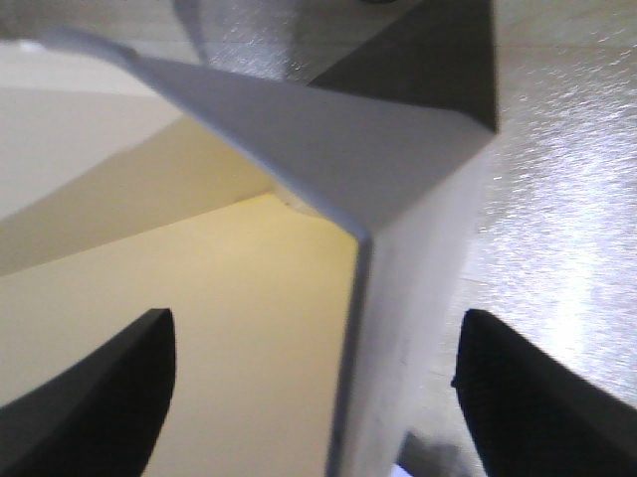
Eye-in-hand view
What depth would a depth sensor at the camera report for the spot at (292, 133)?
roughly 110 mm
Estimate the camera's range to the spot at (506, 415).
roughly 100 mm
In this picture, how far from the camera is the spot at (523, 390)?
roughly 93 mm
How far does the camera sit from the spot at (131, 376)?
roughly 97 mm
